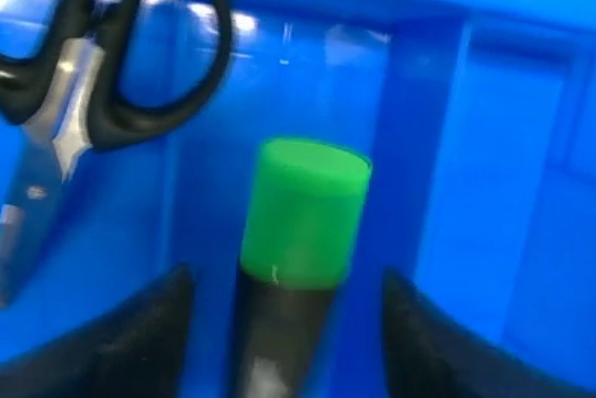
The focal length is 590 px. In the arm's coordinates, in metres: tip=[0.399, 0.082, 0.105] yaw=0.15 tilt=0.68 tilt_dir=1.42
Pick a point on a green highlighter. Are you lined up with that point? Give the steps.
Green highlighter: at (304, 197)
Spot straight below the gripper: (272, 258)
Offset right in the image ≈ 0.009 m
Offset up in the image ≈ 0.017 m
Image right, in the arm's axes = (cos(yaw), sin(yaw)) = (cos(0.15), sin(0.15)) = (0.989, 0.149)
Image up, in the arm's axes = (-sin(yaw), cos(yaw)) = (-0.149, 0.989)
Move = offset right × image right + offset up × image up = 0.009 × (0.989, 0.149) + 0.017 × (-0.149, 0.989) = (0.006, 0.018) m
Target = tip + move = (0.399, 0.082) + (0.006, 0.018) = (0.405, 0.100) m
Length of the move = √(0.006² + 0.018²) = 0.019 m
Lined up (within 0.02 m)? 0.019 < 0.02, so yes
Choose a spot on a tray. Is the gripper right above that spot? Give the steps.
Tray: at (580, 143)
Spot straight below the gripper: (272, 258)
Offset right in the image ≈ 0.137 m
Offset up in the image ≈ 0.023 m
Image right, in the arm's axes = (cos(yaw), sin(yaw)) = (cos(0.15), sin(0.15)) = (0.989, 0.149)
Image up, in the arm's axes = (-sin(yaw), cos(yaw)) = (-0.149, 0.989)
Move = offset right × image right + offset up × image up = 0.137 × (0.989, 0.149) + 0.023 × (-0.149, 0.989) = (0.132, 0.043) m
Target = tip + move = (0.399, 0.082) + (0.132, 0.043) = (0.531, 0.125) m
Length of the move = √(0.132² + 0.043²) = 0.139 m
Lined up (within 0.02 m)? 0.139 ≥ 0.02, so no
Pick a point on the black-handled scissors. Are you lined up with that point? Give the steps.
Black-handled scissors: at (74, 38)
Spot straight below the gripper: (272, 258)
Offset right in the image ≈ -0.047 m
Offset up in the image ≈ 0.058 m
Image right, in the arm's axes = (cos(yaw), sin(yaw)) = (cos(0.15), sin(0.15)) = (0.989, 0.149)
Image up, in the arm's axes = (-sin(yaw), cos(yaw)) = (-0.149, 0.989)
Move = offset right × image right + offset up × image up = -0.047 × (0.989, 0.149) + 0.058 × (-0.149, 0.989) = (-0.055, 0.050) m
Target = tip + move = (0.399, 0.082) + (-0.055, 0.050) = (0.344, 0.132) m
Length of the move = √((-0.055)² + 0.050²) = 0.074 m
Lined up (within 0.02 m)? 0.074 ≥ 0.02, so no
